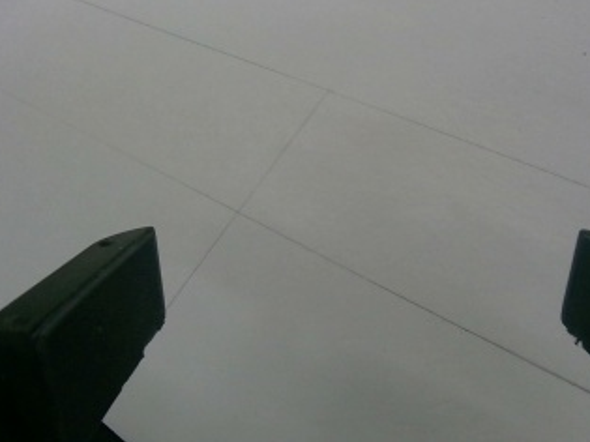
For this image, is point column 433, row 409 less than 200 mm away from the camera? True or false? True.
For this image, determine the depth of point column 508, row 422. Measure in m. 0.15 m.
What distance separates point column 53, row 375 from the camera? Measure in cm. 6 cm.
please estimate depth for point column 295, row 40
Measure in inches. 10 in.
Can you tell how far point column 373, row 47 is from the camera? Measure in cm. 25 cm.
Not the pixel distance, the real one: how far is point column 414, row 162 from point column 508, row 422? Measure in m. 0.13 m.
